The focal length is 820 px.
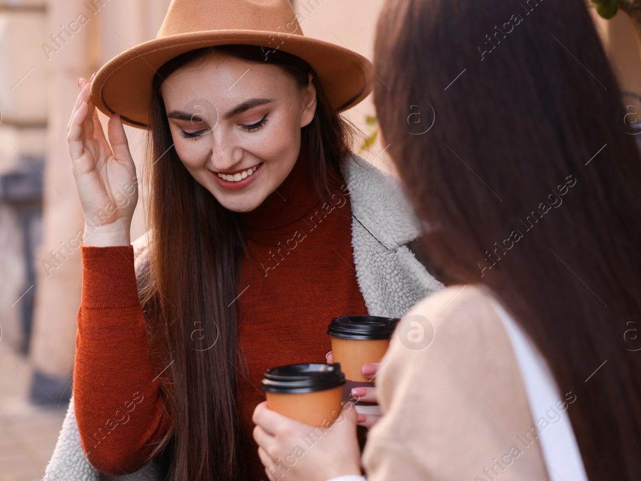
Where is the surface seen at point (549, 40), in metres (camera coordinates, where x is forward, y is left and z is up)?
(1.12, -0.31, 0.27)

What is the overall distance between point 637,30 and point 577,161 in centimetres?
138

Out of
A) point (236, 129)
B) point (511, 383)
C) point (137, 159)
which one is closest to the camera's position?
point (511, 383)

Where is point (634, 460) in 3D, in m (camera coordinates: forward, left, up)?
(1.06, -0.40, -0.28)

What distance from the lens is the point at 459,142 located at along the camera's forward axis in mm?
1111

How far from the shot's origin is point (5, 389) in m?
5.17

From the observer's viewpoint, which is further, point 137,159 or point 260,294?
point 137,159

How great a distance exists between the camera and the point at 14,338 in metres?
5.63

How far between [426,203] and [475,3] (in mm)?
281

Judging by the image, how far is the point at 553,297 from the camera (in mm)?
1048

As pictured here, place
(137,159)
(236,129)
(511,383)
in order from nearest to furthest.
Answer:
(511,383), (236,129), (137,159)

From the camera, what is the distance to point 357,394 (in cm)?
144

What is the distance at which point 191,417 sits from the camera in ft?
6.44

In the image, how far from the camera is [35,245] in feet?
17.9

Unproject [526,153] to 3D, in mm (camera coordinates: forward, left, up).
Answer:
(1089, -271, 114)

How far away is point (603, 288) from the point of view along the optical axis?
1083 mm

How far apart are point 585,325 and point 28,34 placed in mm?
5246

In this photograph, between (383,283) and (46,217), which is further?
(46,217)

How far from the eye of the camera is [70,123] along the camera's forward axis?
203cm

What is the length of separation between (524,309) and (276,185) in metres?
1.08

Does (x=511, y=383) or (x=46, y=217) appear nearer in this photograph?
(x=511, y=383)

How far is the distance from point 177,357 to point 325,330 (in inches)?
14.6

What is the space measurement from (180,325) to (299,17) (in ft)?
7.15
